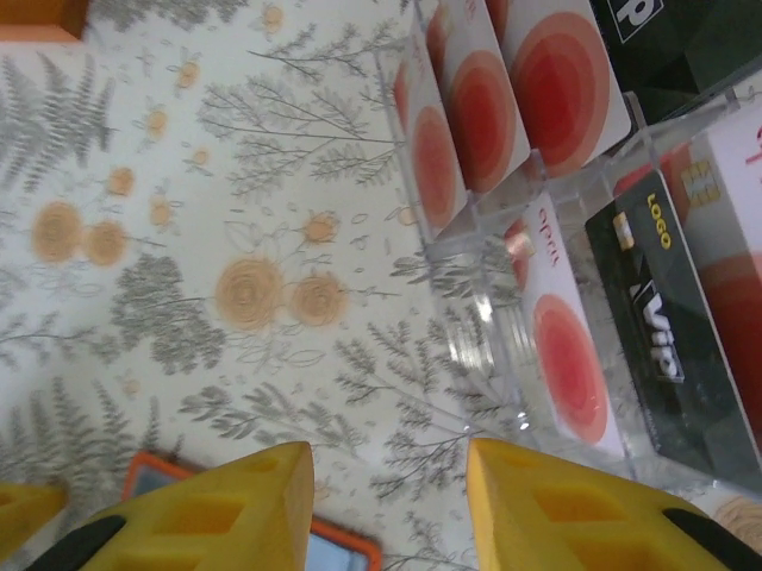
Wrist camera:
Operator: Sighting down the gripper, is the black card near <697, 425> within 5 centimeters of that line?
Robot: No.
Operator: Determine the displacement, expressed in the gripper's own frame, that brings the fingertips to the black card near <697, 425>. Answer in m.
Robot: right: 0.090, down: 0.022, forward: 0.034
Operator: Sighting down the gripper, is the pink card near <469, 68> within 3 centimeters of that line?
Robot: No.
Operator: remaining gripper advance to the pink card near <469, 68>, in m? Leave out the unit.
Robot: 0.134
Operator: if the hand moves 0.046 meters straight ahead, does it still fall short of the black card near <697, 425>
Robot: No.
